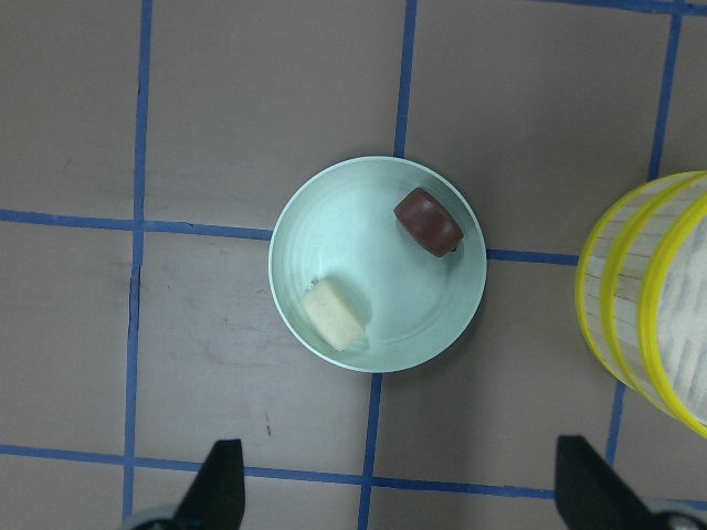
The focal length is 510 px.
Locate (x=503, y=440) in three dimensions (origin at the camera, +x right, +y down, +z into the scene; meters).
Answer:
(0.145, 0.176, 0.510)

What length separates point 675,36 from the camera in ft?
1.545

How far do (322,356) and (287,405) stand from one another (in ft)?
0.244

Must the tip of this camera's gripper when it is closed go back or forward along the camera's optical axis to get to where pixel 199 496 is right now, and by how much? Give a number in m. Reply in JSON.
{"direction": "back", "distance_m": 0.045}

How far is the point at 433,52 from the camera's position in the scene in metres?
0.473

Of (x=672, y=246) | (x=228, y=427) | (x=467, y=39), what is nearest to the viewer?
(x=672, y=246)

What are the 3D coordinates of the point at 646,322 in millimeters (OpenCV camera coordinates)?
(217, 44, 384)

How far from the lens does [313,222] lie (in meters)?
0.484

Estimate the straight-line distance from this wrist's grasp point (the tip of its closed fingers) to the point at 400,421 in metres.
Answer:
0.363

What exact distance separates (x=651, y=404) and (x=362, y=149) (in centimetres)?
38.0

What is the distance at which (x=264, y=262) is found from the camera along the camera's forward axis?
49.3cm

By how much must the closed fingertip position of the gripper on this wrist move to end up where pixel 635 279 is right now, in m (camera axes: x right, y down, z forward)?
(0.203, -0.046, 0.235)

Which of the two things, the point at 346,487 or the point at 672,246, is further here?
the point at 346,487

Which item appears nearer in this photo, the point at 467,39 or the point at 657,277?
the point at 657,277

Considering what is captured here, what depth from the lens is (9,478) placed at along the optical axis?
516 millimetres

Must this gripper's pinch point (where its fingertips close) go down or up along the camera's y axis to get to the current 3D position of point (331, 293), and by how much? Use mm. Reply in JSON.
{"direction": "up", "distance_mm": 32}

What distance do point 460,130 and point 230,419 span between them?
0.359 meters

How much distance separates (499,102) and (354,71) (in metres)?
0.139

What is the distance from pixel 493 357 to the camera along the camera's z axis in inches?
19.74

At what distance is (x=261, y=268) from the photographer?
0.493 meters

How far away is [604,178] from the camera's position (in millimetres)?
483

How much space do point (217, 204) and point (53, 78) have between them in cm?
19.1

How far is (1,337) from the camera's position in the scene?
1.644 ft

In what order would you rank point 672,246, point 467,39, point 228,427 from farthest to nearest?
1. point 228,427
2. point 467,39
3. point 672,246

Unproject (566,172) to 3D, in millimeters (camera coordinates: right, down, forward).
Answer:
(196, -86, 483)

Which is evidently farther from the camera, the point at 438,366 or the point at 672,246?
the point at 438,366

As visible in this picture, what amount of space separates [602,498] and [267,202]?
1.351ft
